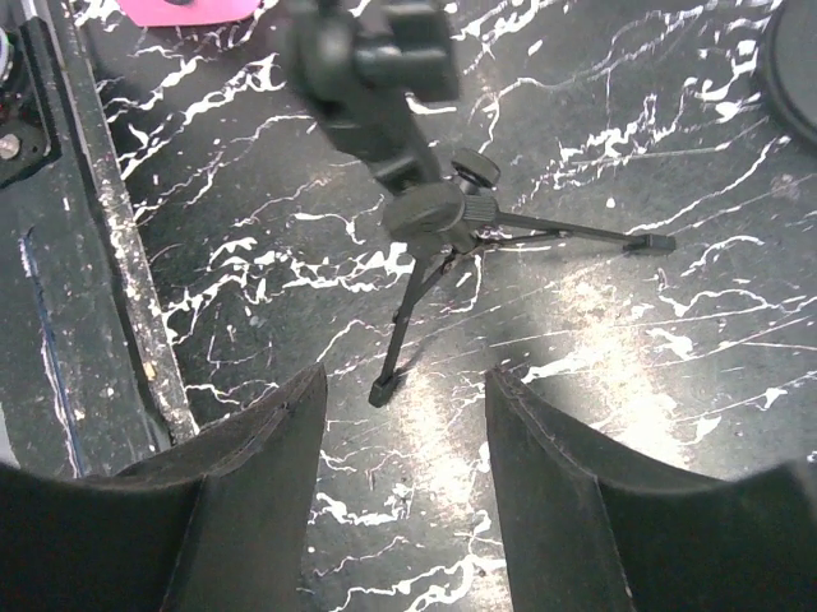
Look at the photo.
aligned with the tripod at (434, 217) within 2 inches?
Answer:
yes
